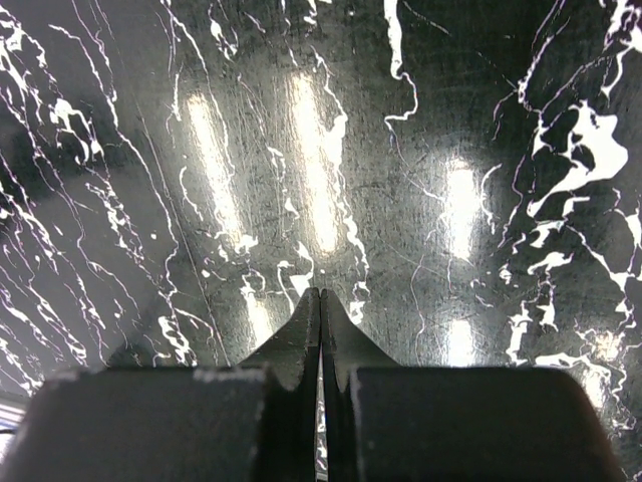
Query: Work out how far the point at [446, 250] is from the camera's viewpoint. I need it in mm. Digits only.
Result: 231
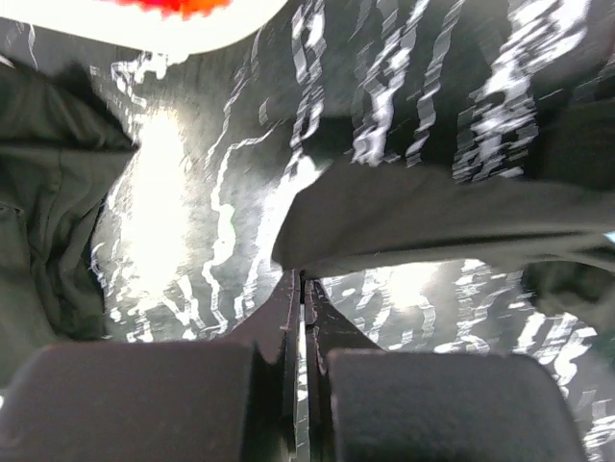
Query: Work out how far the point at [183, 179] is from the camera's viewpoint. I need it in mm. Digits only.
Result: 287
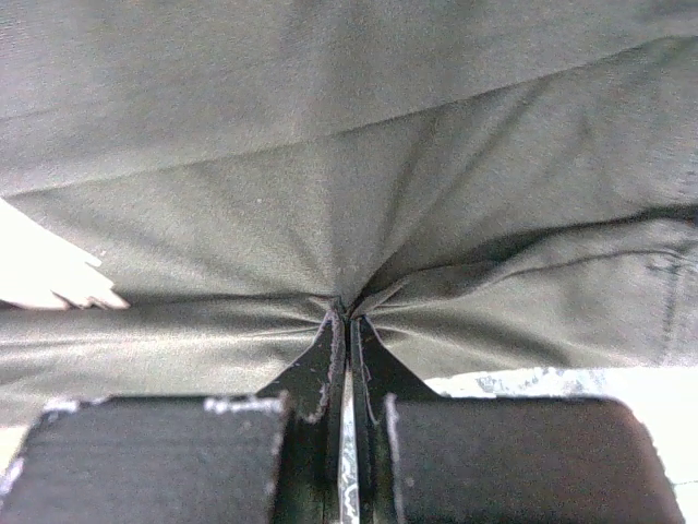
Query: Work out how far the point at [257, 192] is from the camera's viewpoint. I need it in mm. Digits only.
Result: 128
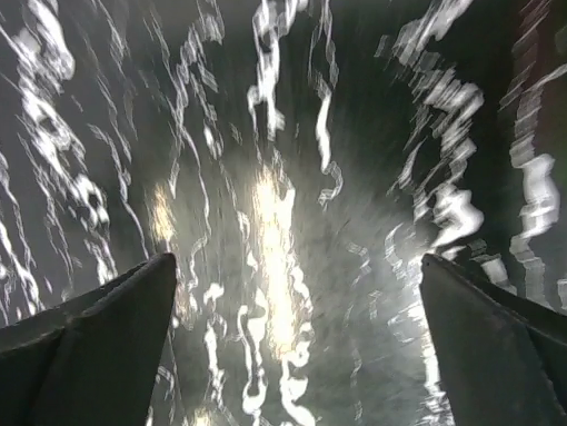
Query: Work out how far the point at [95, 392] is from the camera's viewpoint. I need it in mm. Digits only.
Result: 95
